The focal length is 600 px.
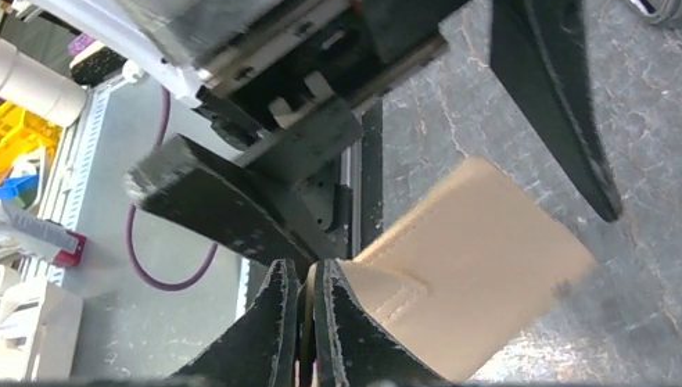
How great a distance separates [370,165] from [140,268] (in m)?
0.318

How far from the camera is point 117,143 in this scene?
86.7 cm

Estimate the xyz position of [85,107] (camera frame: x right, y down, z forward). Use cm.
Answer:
(-42.9, -14.4, 98.4)

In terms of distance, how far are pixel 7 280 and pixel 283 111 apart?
0.840 m

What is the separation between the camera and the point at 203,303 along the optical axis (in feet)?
2.008

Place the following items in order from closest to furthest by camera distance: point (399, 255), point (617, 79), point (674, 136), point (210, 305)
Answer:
point (399, 255)
point (674, 136)
point (617, 79)
point (210, 305)

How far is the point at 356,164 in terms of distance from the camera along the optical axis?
57.1 cm

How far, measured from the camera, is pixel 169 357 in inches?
23.92

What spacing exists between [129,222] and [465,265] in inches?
25.12

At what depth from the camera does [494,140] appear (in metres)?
0.494

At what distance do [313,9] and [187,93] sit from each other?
1.170ft

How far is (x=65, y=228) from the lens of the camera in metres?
0.781

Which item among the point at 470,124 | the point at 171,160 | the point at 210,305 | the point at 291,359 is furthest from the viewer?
the point at 210,305

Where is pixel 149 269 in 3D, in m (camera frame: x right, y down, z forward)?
(-0.226, 0.090, 0.694)

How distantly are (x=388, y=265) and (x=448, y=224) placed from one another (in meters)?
0.022

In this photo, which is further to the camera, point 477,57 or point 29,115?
point 29,115

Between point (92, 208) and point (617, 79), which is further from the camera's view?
point (92, 208)

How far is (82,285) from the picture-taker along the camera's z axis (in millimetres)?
762

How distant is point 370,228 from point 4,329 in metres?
0.492

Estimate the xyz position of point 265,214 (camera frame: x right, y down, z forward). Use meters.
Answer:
(-0.023, 0.006, 0.180)

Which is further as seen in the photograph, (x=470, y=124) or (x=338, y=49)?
(x=470, y=124)

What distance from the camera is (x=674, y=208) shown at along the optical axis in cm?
39.2

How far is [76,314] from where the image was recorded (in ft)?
2.392
